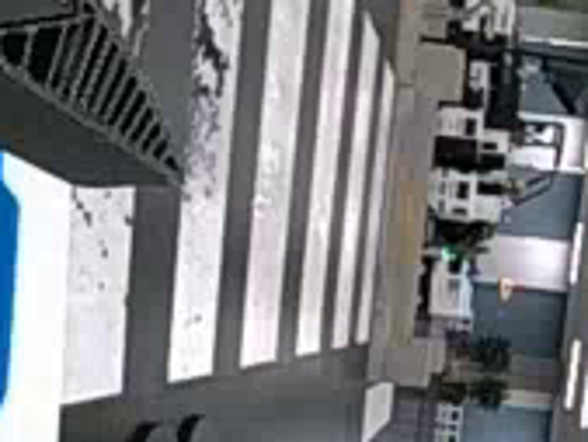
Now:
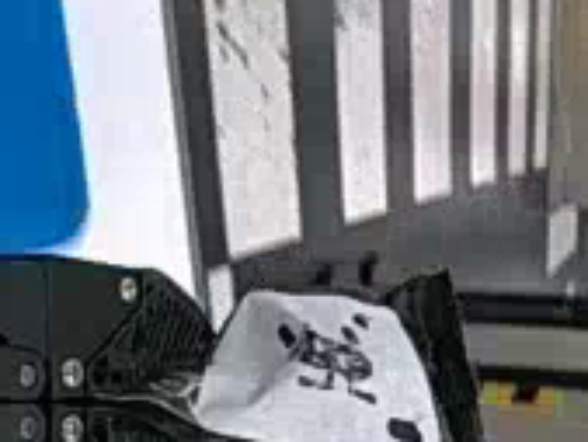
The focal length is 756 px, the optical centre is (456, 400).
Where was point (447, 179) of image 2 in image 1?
[273, 349]
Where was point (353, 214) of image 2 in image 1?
[178, 375]
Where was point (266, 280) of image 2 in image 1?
[83, 434]
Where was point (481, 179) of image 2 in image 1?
[306, 351]
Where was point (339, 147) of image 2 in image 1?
[171, 310]
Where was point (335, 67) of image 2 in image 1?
[177, 237]
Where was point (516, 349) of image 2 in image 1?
out of view
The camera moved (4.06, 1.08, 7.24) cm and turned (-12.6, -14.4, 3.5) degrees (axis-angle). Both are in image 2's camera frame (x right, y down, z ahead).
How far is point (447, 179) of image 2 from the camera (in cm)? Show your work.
Same point in image 1: (273, 349)
Lens distortion: small
Without the rotation = (273, 349) rotated by (12.6, 14.4, -3.5) degrees = (456, 186)
Disparity in x = 456 - 447 = 9 px, too small to triangulate
Depth ≈ 363.2 cm
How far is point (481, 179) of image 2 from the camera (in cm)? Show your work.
Same point in image 1: (306, 351)
Lens distortion: small
Without the rotation = (306, 351) rotated by (12.6, 14.4, -3.5) degrees = (489, 184)
Disparity in x = 489 - 481 = 8 px, too small to triangulate
Depth ≈ 427.6 cm
